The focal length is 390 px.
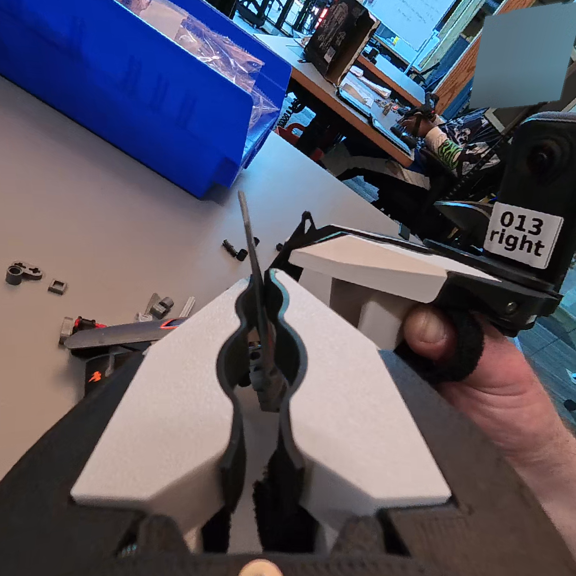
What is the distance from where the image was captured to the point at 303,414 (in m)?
0.077

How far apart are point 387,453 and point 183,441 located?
38 mm

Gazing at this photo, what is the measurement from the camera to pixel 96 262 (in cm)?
24.1

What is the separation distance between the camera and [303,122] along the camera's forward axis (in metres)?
2.712

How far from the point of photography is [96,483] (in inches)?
2.39

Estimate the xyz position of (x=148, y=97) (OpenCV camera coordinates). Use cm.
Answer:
(-11.1, -14.6, 31.0)

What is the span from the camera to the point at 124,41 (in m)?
0.288

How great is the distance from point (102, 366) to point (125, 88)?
238mm

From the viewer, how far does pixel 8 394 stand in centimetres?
16.0

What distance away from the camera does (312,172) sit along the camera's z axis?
1.913ft

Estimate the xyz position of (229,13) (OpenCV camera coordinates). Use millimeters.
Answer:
(-201, -885, 1337)

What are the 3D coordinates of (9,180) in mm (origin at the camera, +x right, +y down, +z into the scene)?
(-184, -69, 248)

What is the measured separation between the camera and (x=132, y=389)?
8.0cm

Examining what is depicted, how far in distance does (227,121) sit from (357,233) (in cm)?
18.2

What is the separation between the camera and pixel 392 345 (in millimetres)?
184
